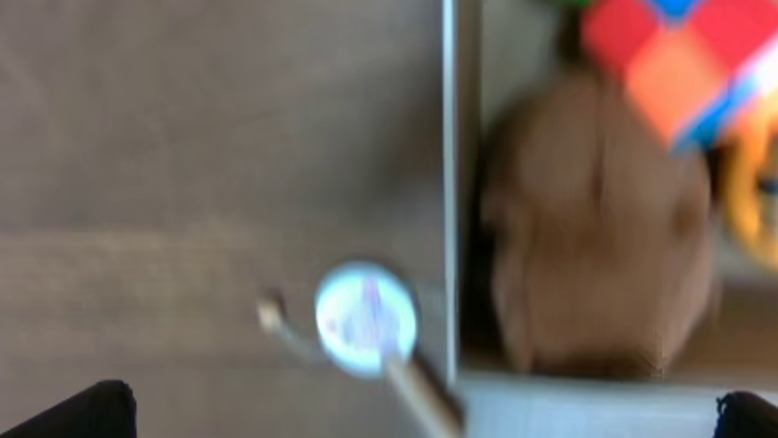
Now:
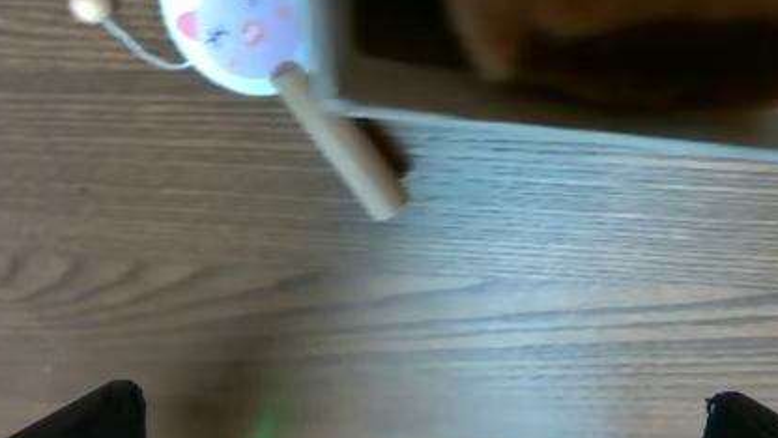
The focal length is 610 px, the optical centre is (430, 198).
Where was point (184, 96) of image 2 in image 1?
[317, 372]
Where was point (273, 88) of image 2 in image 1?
[381, 373]
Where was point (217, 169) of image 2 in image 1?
[332, 424]
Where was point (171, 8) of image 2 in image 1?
[323, 318]
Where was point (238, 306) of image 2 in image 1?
out of view
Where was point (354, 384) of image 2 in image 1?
out of view
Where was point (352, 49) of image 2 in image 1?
[462, 356]
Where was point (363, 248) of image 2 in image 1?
out of view
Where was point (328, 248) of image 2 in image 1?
out of view
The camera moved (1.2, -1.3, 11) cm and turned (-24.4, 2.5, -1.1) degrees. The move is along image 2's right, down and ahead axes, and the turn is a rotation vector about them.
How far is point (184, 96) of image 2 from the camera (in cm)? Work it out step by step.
Same point in image 1: (317, 372)
Lens distortion: small
Without the rotation = (317, 372) rotated by (24.4, -2.5, 1.1) degrees = (292, 105)
Shift in x = 292 - 184 = 108 px
Pixels from centre = 292 - 430 = -138 px
Depth = (focal length * move right - pixels from centre * move ahead) / shift = (610 * 1.2 - (-138) * 11) / 108 = (732 - (-1518)) / 108 = 2250 / 108 = 20.8 cm
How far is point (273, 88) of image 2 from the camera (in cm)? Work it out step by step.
Same point in image 1: (381, 373)
Lens distortion: small
Without the rotation = (381, 373) rotated by (24.4, -2.5, 1.1) degrees = (355, 107)
Shift in x = 355 - 273 = 82 px
Pixels from centre = 355 - 430 = -75 px
Depth = (focal length * move right - pixels from centre * move ahead) / shift = (610 * 1.2 - (-75) * 11) / 82 = (732 - (-825)) / 82 = 1557 / 82 = 19.0 cm
